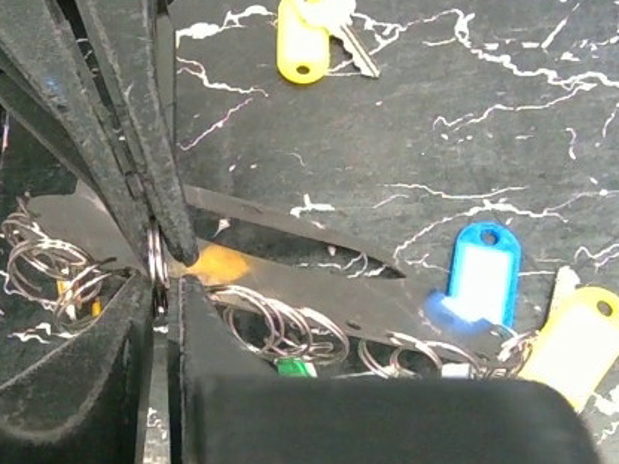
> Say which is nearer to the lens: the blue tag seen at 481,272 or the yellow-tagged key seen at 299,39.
Closer: the blue tag
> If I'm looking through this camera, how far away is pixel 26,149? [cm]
The depth is 26.6 centimeters.
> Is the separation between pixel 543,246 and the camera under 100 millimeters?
No
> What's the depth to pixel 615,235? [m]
Roughly 0.252 meters from the viewpoint.
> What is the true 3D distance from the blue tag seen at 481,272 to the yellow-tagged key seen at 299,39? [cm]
It comes to 12.4 centimeters.
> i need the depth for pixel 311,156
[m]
About 0.264 meters from the camera.
